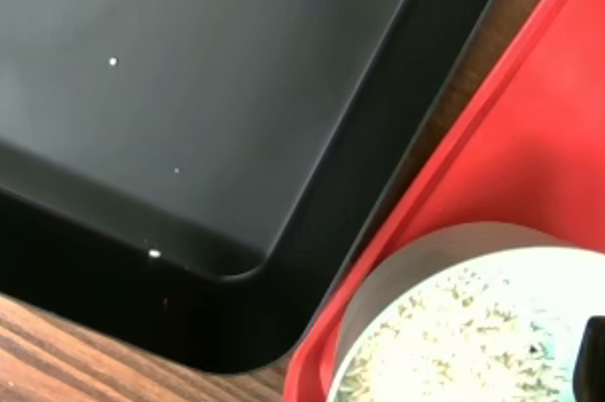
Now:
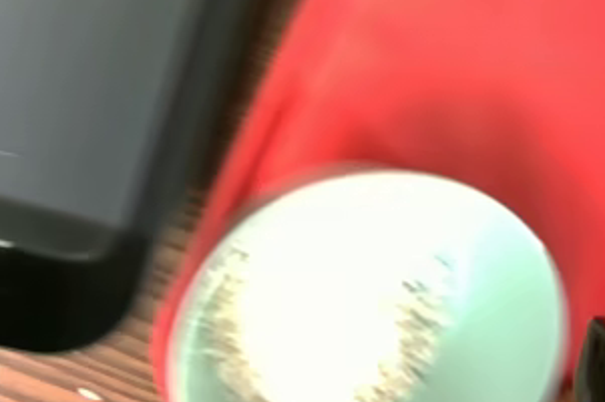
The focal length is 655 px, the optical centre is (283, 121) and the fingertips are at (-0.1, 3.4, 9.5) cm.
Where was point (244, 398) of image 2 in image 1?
out of view
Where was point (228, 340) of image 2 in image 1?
[361, 380]
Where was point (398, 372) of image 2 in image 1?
out of view
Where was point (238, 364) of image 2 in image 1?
out of view
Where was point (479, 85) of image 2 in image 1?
out of view
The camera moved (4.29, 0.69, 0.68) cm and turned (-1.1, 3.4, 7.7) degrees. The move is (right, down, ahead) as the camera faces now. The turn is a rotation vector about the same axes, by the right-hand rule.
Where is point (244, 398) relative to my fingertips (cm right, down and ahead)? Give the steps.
Same point in image 1: out of view, so can't triangulate
Estimated depth ≈ 22.3 cm
Right of the camera = (x − centre x) × depth / focal length = (244 − 283) × 22.3 / 655 = -1.3 cm
Down from the camera = (y − centre y) × depth / focal length = (398 − 121) × 22.3 / 655 = 9.4 cm
Offset = (right, down, depth) − fingertips = (-1.3, 9.4, 22.3) − (-0.1, 3.4, 9.5) = (-1.2, 6.0, 12.8) cm
Between the fingers? no
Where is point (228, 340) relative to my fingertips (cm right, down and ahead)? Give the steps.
Same point in image 1: (361, 380)
Lens distortion: small
Corrected for the turn = (361, 380) rotated by (1.1, -3.4, -7.7) degrees = (354, 354)
Shift in x = 354 − 228 = 126 px
Pixels from centre = 354 − 283 = 71 px
Depth = (focal length × move right − pixels from centre × move ahead) / shift = (655 × 4.29 − 71 × 0.68) / 126 = (2809.95 − 48.28) / 126 = 2761.67 / 126 = 21.9 cm
Right of the camera = (x − centre x) × depth / focal length = (228 − 283) × 21.9 / 655 = -1.8 cm
Down from the camera = (y − centre y) × depth / focal length = (340 − 121) × 21.9 / 655 = 7.3 cm
Offset = (right, down, depth) − fingertips = (-1.8, 7.3, 21.9) − (-0.1, 3.4, 9.5) = (-1.7, 3.9, 12.4) cm
Between the fingers? no
